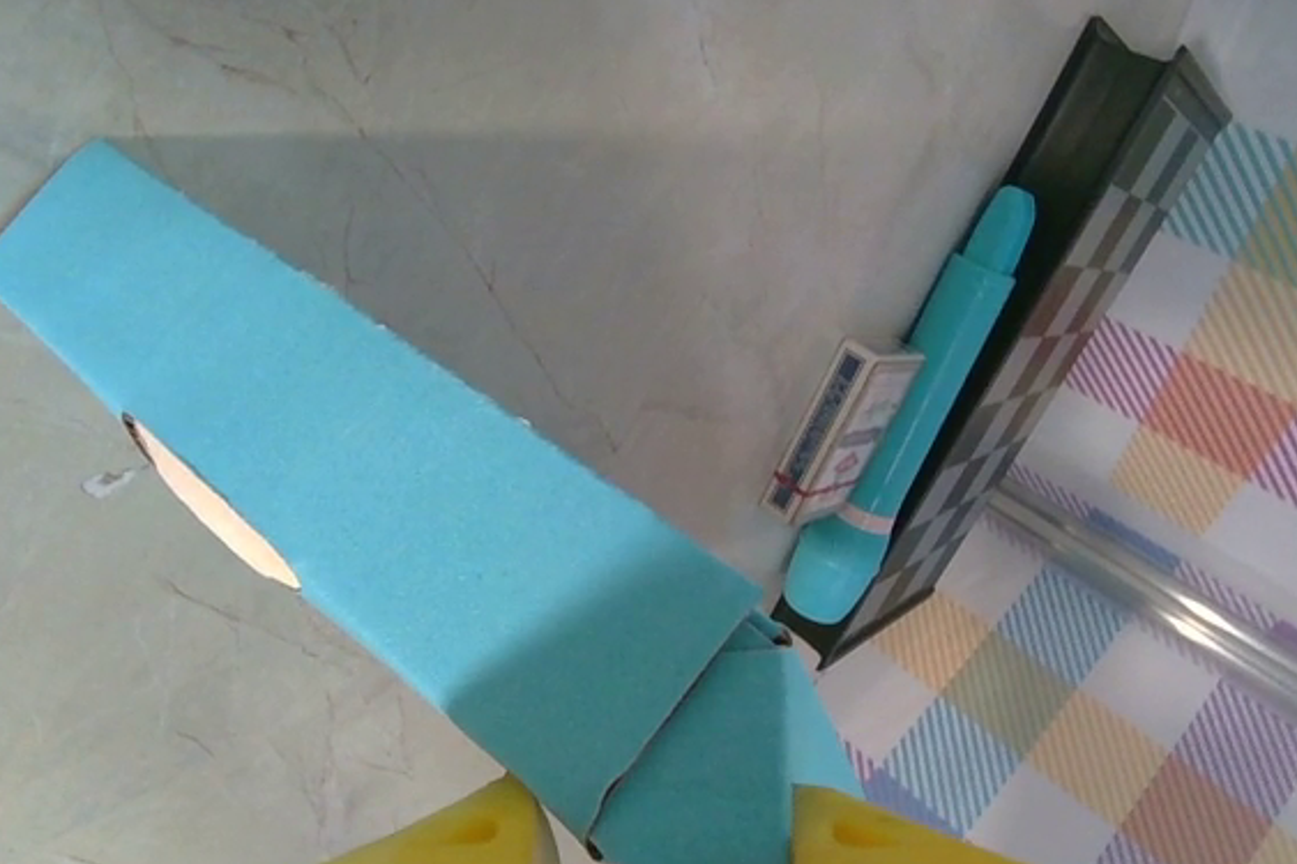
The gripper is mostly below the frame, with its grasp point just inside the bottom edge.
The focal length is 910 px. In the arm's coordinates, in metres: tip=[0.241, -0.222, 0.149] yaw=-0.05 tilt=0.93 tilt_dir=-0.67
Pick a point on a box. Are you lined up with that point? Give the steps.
Box: at (395, 540)
Where the gripper would land if lowered straight down: (59, 280)
Gap right in the image ≈ 0.001 m
Gap up in the image ≈ 0.016 m (measured in the arm's xy plane; from this camera angle, the point appears below the landing spot)
Image right, in the arm's axes = (cos(yaw), sin(yaw)) = (cos(-0.05), sin(-0.05)) = (0.999, -0.050)
Image up, in the arm's axes = (-sin(yaw), cos(yaw)) = (0.050, 0.999)
Move = gap right * image right + gap up * image up = 0.001 * (0.999, -0.050) + 0.016 * (0.050, 0.999) = (0.002, 0.016) m
New position = tip + move = (0.241, -0.222) + (0.002, 0.016) = (0.243, -0.206) m
Distance to move = sqrt(0.002^2 + 0.016^2) = 0.016 m
Lined up (within 0.02 m)? 0.016 < 0.02, so yes
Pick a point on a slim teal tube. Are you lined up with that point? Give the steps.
Slim teal tube: at (947, 379)
Where the gripper would land if lowered straight down: (59, 280)
Gap right in the image ≈ 0.299 m
Gap up in the image ≈ -0.224 m
Image right, in the arm's axes = (cos(yaw), sin(yaw)) = (cos(-0.05), sin(-0.05)) = (0.999, -0.050)
Image up, in the arm's axes = (-sin(yaw), cos(yaw)) = (0.050, 0.999)
Move = gap right * image right + gap up * image up = 0.299 * (0.999, -0.050) + (-0.224) * (0.050, 0.999) = (0.288, -0.239) m
New position = tip + move = (0.241, -0.222) + (0.288, -0.239) = (0.529, -0.461) m
Distance to move = sqrt(0.288^2 + (-0.239)^2) = 0.374 m
Lined up (within 0.02 m)? 0.374 >= 0.02, so no
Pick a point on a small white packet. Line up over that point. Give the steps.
Small white packet: at (837, 429)
Where the gripper would land if lowered straight down: (59, 280)
Gap right in the image ≈ 0.226 m
Gap up in the image ≈ -0.211 m
Image right, in the arm's axes = (cos(yaw), sin(yaw)) = (cos(-0.05), sin(-0.05)) = (0.999, -0.050)
Image up, in the arm's axes = (-sin(yaw), cos(yaw)) = (0.050, 0.999)
Move = gap right * image right + gap up * image up = 0.226 * (0.999, -0.050) + (-0.211) * (0.050, 0.999) = (0.215, -0.222) m
New position = tip + move = (0.241, -0.222) + (0.215, -0.222) = (0.456, -0.444) m
Distance to move = sqrt(0.215^2 + (-0.222)^2) = 0.309 m
Lined up to begin with (within 0.02 m)? 0.309 >= 0.02, so no
